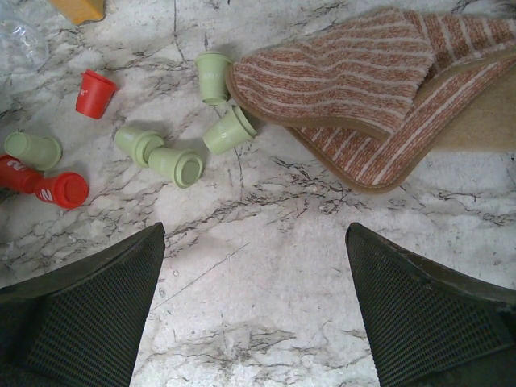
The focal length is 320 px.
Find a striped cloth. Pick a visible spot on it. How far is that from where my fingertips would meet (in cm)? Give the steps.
Where the fingertips would meet: at (247, 233), depth ≈ 14.9 cm
Striped cloth: at (368, 93), depth ≈ 24.3 cm
Forward = object depth - fingertip depth = 24.3 - 14.9 = 9.4 cm
Right of the fingertips ≈ 8.9 cm
Down from the fingertips ≈ -9.7 cm
Distance = sqrt(forward^2 + right^2 + down^2) = sqrt(9.4^2 + 8.9^2 + (-9.7)^2) = 16.2 cm
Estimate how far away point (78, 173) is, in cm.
33.3
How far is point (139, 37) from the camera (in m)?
0.348
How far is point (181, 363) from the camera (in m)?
0.278
